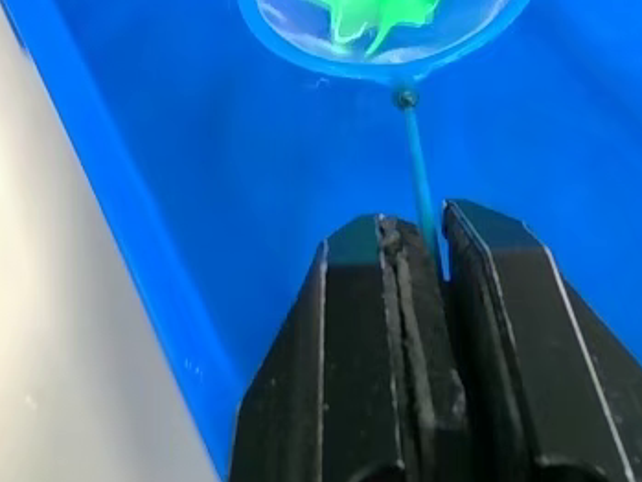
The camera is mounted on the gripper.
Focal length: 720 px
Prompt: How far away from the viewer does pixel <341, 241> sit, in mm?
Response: Approx. 79 millimetres

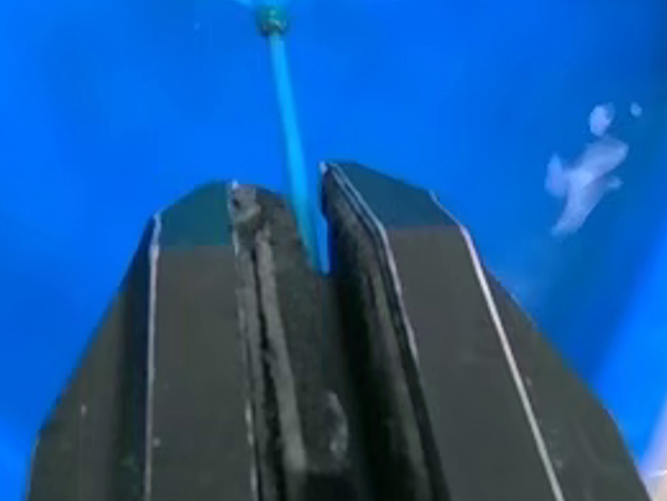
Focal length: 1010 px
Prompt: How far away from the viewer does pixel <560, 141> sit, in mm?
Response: Approx. 224 millimetres

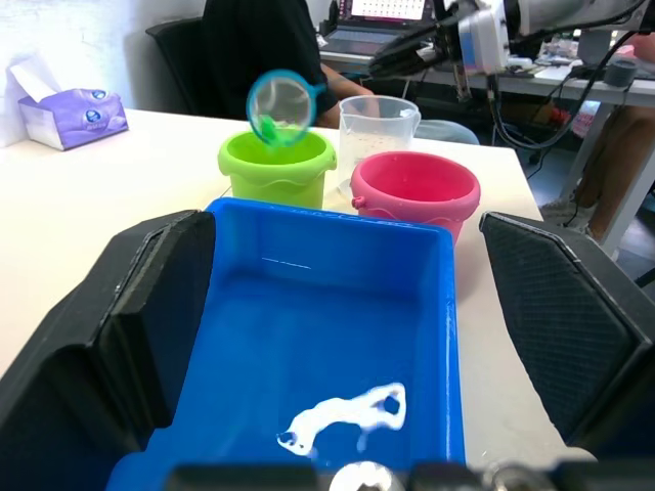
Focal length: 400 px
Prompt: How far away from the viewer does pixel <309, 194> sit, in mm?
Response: Approx. 387 millimetres

